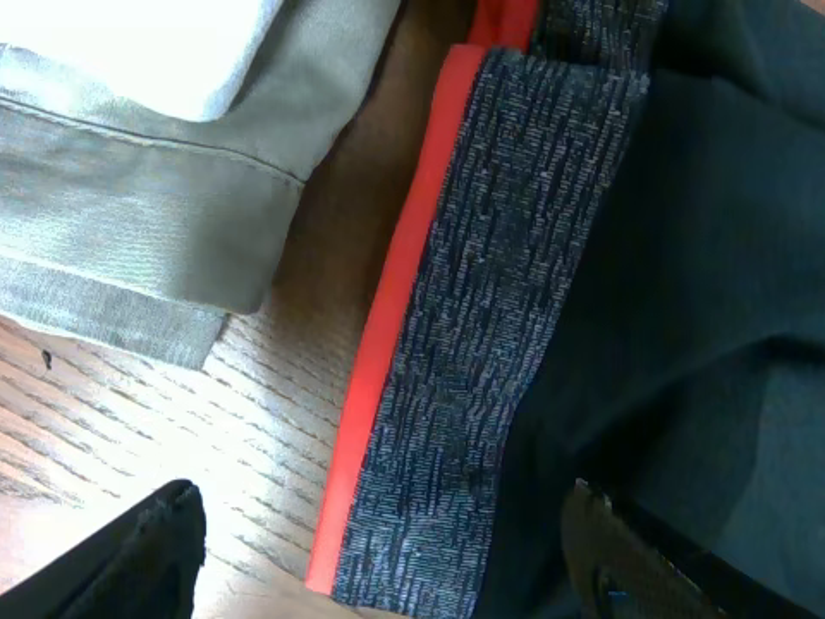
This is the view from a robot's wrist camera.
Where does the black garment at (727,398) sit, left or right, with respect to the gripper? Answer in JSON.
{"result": "right"}
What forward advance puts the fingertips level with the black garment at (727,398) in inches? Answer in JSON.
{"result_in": 2.9}
